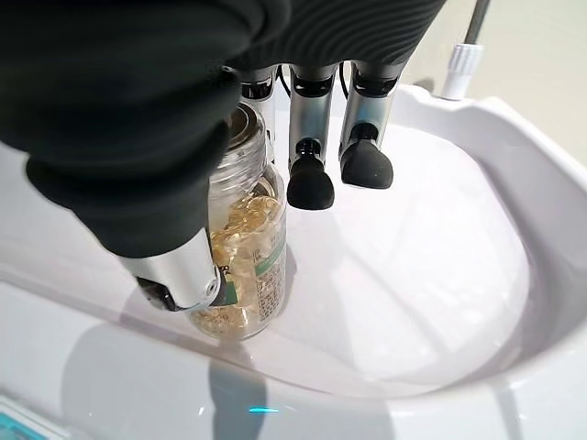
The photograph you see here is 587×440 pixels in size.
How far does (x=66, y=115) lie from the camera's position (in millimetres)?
41

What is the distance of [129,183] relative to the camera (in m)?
0.050

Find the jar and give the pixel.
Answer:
(244,265)

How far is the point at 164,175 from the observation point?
0.169 ft
